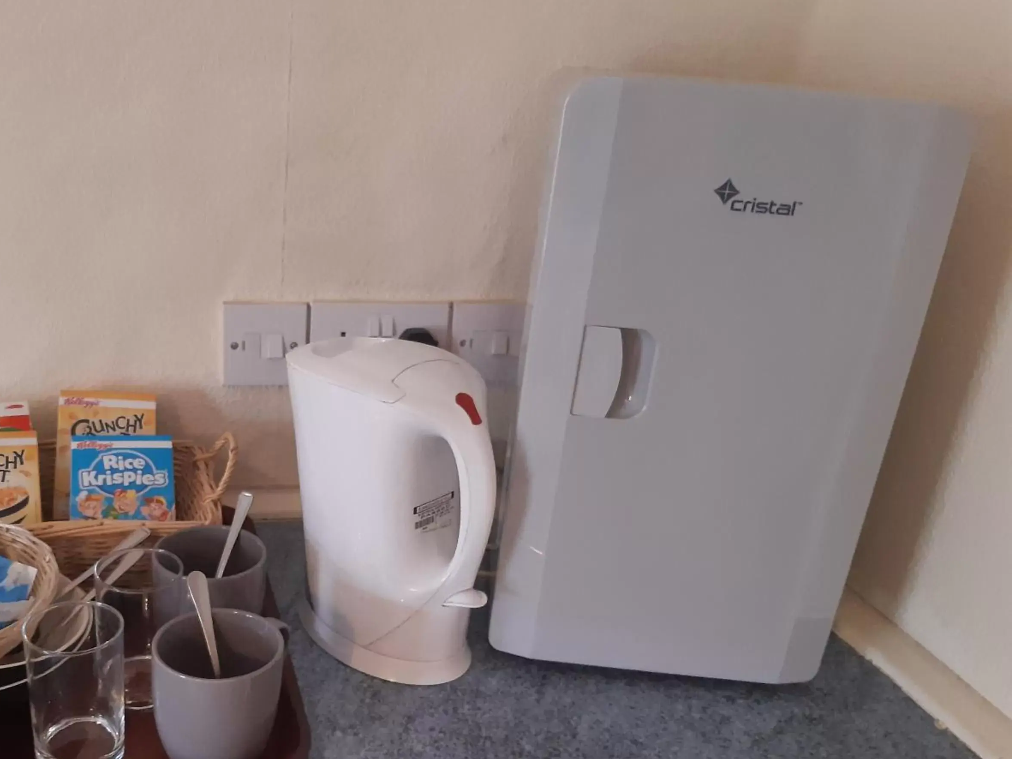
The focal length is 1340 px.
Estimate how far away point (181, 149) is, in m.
1.045
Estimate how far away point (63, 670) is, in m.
0.876
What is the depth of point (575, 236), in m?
0.872
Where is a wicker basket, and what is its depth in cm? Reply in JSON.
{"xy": [56, 534], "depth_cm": 99.7}
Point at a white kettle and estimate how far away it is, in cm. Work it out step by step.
Position in the image: (392, 502)
Endpoints: (379, 340), (404, 682)
Size in pixels = sqrt((404 - 379)^2 + (682 - 340)^2) = 343 px
True size: about 24.4 cm
Depth = focal length * true size / size in pixels = 1340 * 24.4 / 343 = 95.3 cm
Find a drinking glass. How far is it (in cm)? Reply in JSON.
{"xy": [76, 689], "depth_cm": 89.0}
